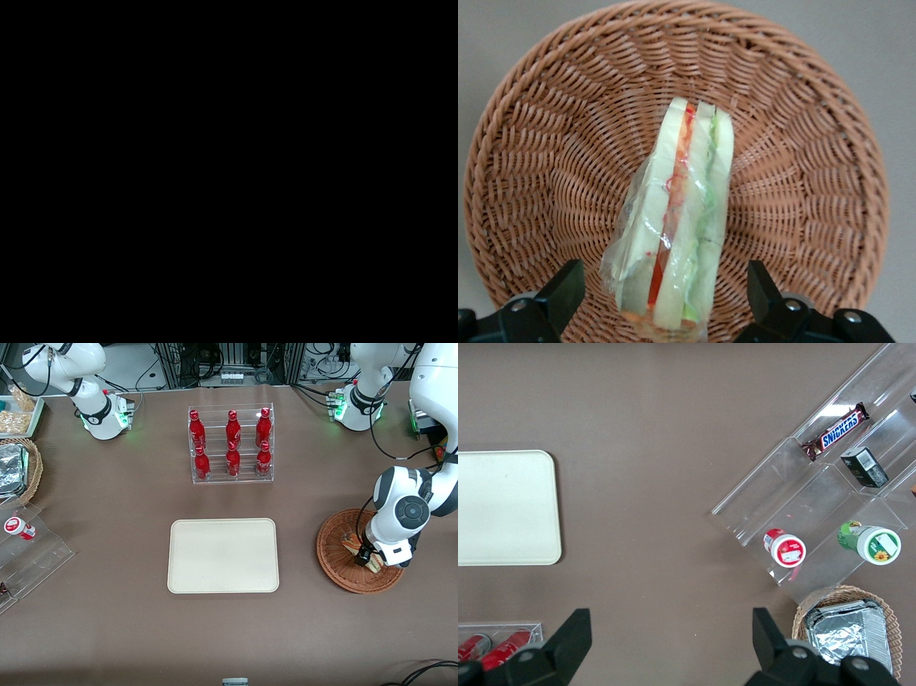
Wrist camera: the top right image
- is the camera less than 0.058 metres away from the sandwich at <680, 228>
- No.
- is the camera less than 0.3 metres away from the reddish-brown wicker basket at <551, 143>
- Yes.
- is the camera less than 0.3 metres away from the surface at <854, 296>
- Yes.
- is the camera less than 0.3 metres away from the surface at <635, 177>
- Yes.
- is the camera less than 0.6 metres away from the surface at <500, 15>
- Yes.
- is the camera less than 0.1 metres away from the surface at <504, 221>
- No.
